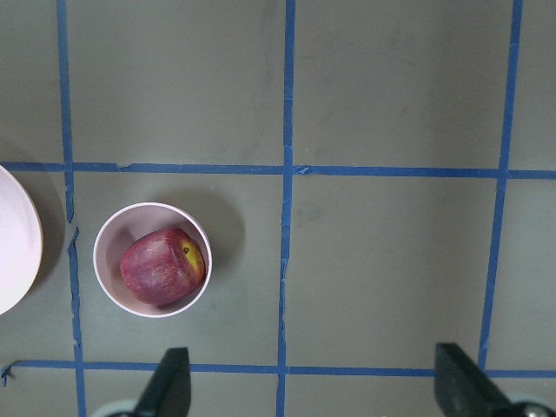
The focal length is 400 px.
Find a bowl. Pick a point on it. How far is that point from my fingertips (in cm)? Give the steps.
Where the fingertips would meet: at (309, 355), depth ~ 16.0 cm
Bowl: at (140, 219), depth ~ 44.3 cm
Forward = object depth - fingertip depth = 44.3 - 16.0 = 28.3 cm
Right of the fingertips ~ -16.5 cm
Down from the fingertips ~ -4.7 cm
Distance = sqrt(forward**2 + right**2 + down**2) = sqrt(28.3**2 + (-16.5)**2 + (-4.7)**2) = 33.1 cm
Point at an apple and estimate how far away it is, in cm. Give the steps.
Position in the image: (162, 265)
Opposite edges: (129, 289), (195, 245)
Apparent size = sqrt((195 - 129)**2 + (289 - 245)**2) = 79 px
Actual size ~ 7.6 cm
Distance = focal length * actual size / apparent size = 400 * 7.6 / 79 = 38.5 cm
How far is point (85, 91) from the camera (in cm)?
43.4
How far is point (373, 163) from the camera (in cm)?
44.3
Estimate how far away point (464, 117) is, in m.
0.43
